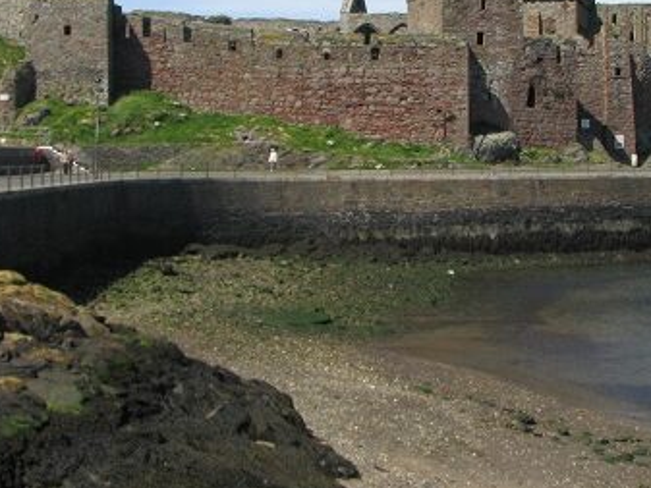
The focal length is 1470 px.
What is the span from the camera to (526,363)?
82.8 feet

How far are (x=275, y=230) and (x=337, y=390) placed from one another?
1919cm

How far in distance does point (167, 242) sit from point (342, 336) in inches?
435

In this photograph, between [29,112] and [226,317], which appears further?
[29,112]

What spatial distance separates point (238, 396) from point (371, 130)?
33509 millimetres

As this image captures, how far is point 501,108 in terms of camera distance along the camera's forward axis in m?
50.6

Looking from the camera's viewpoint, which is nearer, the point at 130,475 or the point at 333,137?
the point at 130,475

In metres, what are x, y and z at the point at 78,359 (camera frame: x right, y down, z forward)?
(-2.48, 1.17, 14.99)

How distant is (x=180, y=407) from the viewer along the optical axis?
1524 centimetres

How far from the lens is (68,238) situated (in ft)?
101

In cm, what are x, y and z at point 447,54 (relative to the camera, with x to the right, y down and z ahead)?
(407, -634, 4888)

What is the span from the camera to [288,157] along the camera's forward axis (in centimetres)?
4611

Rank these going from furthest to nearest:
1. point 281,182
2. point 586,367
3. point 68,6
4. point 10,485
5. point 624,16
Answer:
1. point 624,16
2. point 68,6
3. point 281,182
4. point 586,367
5. point 10,485

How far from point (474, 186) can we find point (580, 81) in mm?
12035

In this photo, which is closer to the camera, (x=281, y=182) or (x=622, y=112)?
(x=281, y=182)

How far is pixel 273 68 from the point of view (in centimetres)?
4913

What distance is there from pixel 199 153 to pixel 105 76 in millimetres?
4694

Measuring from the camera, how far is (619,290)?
35.7 meters

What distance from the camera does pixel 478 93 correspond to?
165 ft

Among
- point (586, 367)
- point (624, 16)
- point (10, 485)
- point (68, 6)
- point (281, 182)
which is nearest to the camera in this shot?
point (10, 485)

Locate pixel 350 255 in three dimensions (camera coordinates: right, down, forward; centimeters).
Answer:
(67, 31, 3917)

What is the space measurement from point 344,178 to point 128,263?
858 centimetres

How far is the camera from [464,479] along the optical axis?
16479 mm
